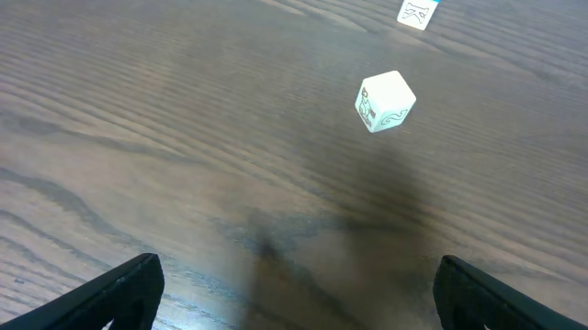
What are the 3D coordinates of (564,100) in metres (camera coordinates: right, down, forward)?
(0.234, -0.057, 0.258)

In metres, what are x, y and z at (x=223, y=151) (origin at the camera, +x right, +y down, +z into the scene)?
(-0.052, -0.010, 0.216)

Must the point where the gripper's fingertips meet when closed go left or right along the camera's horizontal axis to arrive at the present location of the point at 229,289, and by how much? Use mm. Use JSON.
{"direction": "left", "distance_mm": 39}

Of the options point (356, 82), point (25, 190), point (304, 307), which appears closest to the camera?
point (304, 307)

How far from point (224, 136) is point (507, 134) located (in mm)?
224

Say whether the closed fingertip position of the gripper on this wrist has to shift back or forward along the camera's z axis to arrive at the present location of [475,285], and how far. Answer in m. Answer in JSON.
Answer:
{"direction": "back", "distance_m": 0.021}

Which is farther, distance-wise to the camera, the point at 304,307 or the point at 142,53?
the point at 142,53

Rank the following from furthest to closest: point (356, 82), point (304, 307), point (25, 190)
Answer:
point (356, 82) → point (25, 190) → point (304, 307)

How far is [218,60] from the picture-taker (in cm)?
25.5

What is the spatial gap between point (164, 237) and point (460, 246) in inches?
7.55

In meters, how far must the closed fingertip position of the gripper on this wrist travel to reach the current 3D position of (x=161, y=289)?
0.04

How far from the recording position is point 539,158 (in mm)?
230

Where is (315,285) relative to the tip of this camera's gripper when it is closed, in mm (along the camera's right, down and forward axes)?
(13, 39, 84)

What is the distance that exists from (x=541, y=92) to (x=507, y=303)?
0.28 meters

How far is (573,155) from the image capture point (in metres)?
0.23

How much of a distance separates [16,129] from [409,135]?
29.3 cm

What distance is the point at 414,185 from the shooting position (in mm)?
213

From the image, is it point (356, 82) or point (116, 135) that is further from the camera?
point (356, 82)

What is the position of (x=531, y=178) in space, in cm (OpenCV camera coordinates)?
(17.6, 1.0, 22.1)

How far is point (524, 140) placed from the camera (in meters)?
0.24

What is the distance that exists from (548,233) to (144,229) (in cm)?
27.0

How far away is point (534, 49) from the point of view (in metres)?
0.28

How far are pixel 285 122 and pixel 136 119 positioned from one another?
0.11 m

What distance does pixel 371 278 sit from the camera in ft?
0.60

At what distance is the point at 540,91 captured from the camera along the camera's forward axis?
0.26 metres

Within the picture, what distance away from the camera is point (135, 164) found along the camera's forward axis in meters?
0.21

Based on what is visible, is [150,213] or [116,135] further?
[116,135]
